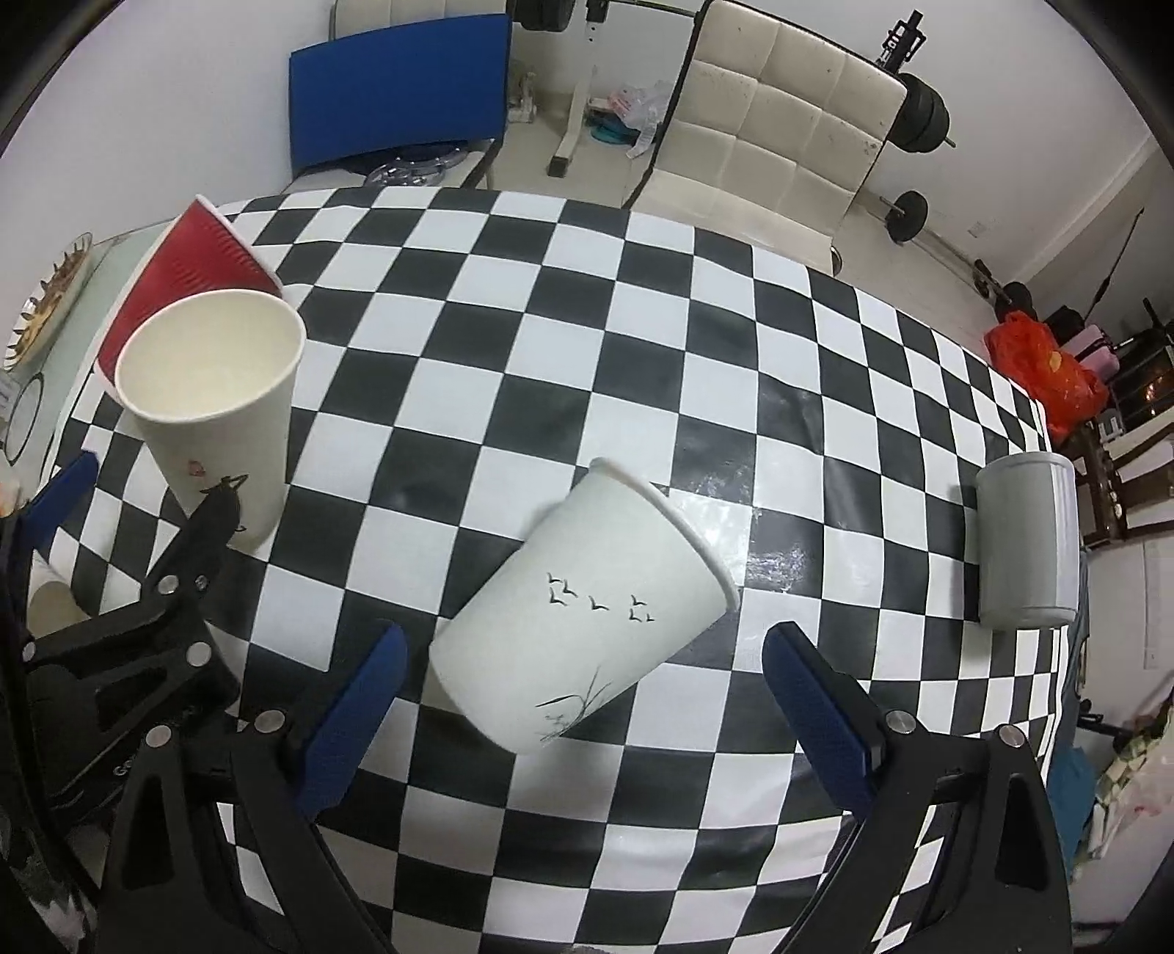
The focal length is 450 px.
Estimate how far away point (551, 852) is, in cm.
15.4
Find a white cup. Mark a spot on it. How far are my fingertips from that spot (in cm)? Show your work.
Where the fingertips would meet: pixel (587, 623), depth ~ 12.9 cm
White cup: pixel (613, 584), depth ~ 12.6 cm
Forward = object depth - fingertip depth = 12.6 - 12.9 = -0.3 cm
Right of the fingertips ~ 0.7 cm
Down from the fingertips ~ -1.2 cm
Straight-line distance = sqrt(forward**2 + right**2 + down**2) = sqrt((-0.3)**2 + 0.7**2 + (-1.2)**2) = 1.4 cm
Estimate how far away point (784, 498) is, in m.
0.213
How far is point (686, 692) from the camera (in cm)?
18.2
